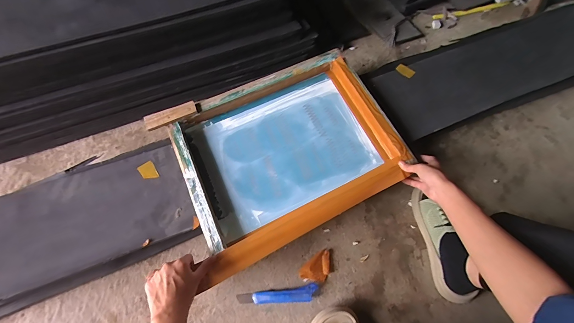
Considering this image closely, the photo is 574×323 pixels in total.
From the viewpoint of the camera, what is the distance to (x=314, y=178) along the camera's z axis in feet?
1.850

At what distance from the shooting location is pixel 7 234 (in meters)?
0.500

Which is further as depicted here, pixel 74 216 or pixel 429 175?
pixel 74 216

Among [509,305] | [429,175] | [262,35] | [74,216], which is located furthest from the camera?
[262,35]

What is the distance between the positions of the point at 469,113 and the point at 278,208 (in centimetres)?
50.3

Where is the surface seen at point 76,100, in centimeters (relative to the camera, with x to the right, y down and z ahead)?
(-46.2, -13.3, 58.2)

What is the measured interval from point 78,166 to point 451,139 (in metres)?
0.881

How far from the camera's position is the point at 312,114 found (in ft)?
2.055

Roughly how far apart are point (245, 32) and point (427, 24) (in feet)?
1.949

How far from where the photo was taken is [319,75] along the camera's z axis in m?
0.675

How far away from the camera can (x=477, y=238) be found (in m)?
0.372

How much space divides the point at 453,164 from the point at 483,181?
78mm

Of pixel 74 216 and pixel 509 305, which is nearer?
pixel 509 305

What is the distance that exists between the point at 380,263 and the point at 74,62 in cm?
75.2

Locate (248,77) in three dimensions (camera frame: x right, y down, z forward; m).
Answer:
(-0.103, -0.224, 0.704)

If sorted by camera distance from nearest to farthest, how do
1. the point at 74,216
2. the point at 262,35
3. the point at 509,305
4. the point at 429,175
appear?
1. the point at 509,305
2. the point at 429,175
3. the point at 74,216
4. the point at 262,35

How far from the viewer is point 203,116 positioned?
599mm

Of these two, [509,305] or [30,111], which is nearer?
[509,305]

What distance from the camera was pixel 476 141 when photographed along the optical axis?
67.9cm

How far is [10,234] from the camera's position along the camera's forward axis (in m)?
0.501

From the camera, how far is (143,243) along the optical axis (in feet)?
1.686

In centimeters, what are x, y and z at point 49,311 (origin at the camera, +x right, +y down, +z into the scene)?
(-47.5, 29.9, 53.0)

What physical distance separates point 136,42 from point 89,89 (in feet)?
0.515
